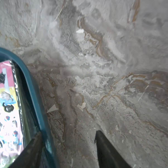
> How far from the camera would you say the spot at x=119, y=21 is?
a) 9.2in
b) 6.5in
b
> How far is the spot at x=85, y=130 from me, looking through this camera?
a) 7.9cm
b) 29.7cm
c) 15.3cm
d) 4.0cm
c
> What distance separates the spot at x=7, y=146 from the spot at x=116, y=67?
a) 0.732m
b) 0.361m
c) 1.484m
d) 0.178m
d
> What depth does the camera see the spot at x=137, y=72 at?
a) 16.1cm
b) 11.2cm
a
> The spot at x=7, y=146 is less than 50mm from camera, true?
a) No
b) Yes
a
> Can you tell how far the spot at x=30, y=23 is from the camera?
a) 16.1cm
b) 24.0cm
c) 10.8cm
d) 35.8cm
a
